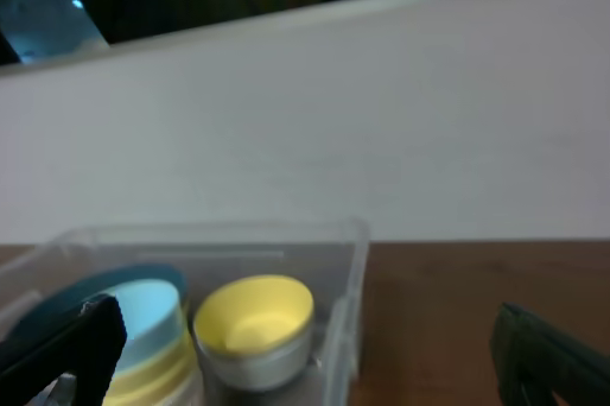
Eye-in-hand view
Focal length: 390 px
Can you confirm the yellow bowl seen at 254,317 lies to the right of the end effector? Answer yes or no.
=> No
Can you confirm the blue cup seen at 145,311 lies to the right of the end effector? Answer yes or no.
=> No
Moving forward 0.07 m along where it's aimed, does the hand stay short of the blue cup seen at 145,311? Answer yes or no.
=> Yes
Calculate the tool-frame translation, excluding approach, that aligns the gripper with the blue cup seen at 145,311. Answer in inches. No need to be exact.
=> left 4, then down 5
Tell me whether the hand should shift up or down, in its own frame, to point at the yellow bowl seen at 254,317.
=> down
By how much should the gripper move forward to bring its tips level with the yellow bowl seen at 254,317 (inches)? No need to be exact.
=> 10
